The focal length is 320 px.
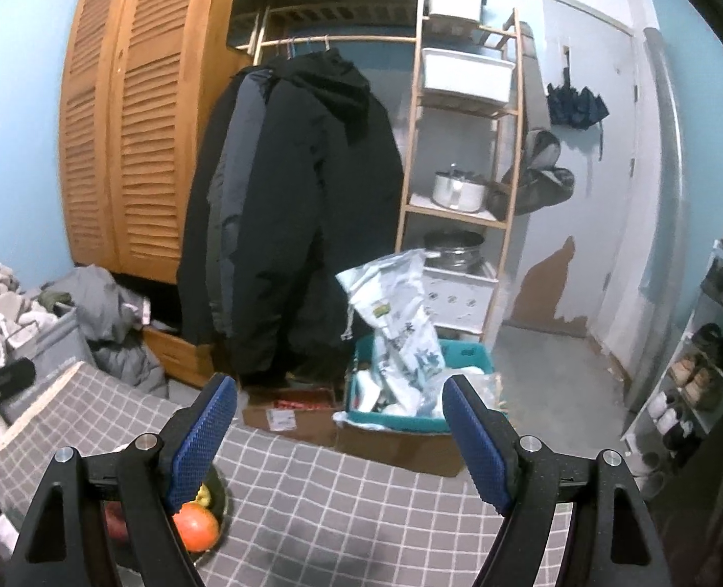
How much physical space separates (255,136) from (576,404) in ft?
5.12

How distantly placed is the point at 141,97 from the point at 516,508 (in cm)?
103.3

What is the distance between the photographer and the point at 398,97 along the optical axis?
36.86 inches

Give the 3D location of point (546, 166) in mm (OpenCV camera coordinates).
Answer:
(532, -359, 734)

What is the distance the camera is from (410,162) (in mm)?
757

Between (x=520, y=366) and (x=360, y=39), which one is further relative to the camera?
(x=520, y=366)

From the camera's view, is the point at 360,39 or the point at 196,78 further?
the point at 360,39

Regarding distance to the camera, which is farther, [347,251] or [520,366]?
[520,366]

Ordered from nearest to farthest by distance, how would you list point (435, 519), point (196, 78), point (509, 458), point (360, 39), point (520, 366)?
point (509, 458) → point (435, 519) → point (196, 78) → point (360, 39) → point (520, 366)

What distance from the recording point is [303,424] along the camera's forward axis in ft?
2.69

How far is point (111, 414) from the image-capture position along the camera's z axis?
44.8cm

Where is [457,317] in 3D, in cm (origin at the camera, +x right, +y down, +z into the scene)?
(26.7, 6.7, 84.9)

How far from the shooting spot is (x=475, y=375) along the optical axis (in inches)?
24.52

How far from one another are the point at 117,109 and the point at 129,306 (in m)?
0.65

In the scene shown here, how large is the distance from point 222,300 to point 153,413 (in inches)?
12.41

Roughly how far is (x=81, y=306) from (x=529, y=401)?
167.1 cm

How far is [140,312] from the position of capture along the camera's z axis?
36.15 inches

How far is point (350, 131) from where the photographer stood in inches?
28.74

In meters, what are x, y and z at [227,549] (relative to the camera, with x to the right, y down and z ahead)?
(-0.170, 0.341, 0.286)

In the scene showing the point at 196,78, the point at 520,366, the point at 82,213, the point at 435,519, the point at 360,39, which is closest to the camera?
the point at 435,519

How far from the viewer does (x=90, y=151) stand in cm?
67.6

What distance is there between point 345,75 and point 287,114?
0.855ft

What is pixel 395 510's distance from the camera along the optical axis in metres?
0.39
